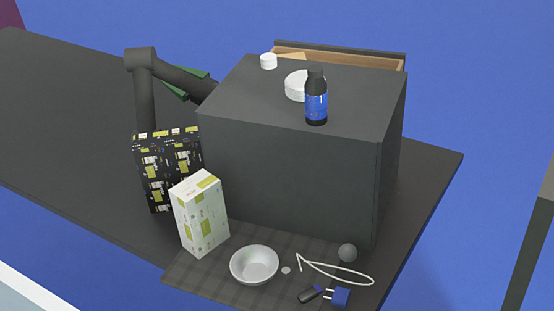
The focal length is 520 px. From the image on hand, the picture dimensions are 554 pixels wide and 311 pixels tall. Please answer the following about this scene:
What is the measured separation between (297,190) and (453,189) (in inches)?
66.63

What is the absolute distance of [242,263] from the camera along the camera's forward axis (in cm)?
111.7

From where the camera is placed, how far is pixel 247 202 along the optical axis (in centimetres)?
118.3

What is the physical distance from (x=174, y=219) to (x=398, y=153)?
563 mm

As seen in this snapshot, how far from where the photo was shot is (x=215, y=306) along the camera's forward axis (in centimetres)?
212.0

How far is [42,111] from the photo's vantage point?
1690 millimetres

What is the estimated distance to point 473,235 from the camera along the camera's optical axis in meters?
2.330

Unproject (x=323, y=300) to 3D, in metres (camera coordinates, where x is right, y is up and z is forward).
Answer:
(0.092, -0.289, 1.041)

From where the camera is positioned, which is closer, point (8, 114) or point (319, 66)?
point (319, 66)

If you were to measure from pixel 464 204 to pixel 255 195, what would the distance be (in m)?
1.633

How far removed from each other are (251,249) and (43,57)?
1.357 m

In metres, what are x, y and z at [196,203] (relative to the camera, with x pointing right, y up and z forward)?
(-0.165, -0.099, 1.066)

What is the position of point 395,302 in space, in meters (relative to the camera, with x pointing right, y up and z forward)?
(0.472, -0.586, 2.081)

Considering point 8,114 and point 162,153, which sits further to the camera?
point 8,114

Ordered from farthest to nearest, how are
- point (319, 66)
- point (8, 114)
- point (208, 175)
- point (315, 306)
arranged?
1. point (8, 114)
2. point (208, 175)
3. point (315, 306)
4. point (319, 66)

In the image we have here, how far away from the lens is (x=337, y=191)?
1062 millimetres

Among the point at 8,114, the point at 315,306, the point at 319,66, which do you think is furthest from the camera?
the point at 8,114

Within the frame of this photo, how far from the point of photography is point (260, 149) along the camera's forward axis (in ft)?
3.509

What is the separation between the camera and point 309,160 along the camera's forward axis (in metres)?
1.039

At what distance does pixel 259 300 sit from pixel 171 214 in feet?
1.131

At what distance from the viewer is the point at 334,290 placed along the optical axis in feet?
3.393

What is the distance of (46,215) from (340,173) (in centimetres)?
206.4

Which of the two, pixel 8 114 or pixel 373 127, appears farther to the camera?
pixel 8 114
